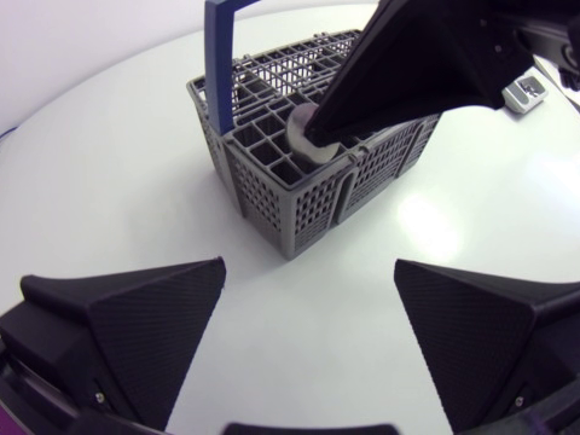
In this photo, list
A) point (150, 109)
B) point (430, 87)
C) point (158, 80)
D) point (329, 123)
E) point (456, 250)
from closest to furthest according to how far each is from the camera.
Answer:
point (430, 87)
point (329, 123)
point (456, 250)
point (150, 109)
point (158, 80)

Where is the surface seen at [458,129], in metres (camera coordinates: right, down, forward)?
(0.262, -0.134, 0.352)

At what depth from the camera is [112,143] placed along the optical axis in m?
0.330

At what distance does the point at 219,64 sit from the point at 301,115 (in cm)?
5.5

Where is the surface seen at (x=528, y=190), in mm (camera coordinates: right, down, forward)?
(362, -34, 299)

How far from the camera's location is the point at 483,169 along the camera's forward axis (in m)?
0.315

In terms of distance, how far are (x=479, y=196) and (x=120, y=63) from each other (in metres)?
0.719

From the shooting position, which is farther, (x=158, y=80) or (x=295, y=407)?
(x=158, y=80)

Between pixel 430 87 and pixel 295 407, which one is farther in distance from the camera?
pixel 295 407

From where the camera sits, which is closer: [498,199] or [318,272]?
[318,272]

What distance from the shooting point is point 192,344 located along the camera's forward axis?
0.261 feet

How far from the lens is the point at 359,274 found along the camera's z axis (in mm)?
248

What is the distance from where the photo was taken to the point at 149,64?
0.435 m

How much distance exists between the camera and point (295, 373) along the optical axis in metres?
0.205

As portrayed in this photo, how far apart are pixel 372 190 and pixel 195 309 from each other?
0.223m

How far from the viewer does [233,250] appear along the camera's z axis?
260 millimetres

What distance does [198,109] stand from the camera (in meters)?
0.194

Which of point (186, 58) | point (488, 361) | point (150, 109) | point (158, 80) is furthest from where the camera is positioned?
point (186, 58)

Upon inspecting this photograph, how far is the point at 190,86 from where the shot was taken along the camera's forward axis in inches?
7.84

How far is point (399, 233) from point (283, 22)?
556 millimetres

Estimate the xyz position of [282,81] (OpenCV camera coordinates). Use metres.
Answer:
(-0.008, -0.107, 0.198)

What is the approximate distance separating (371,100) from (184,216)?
237 millimetres

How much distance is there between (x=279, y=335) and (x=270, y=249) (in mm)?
82
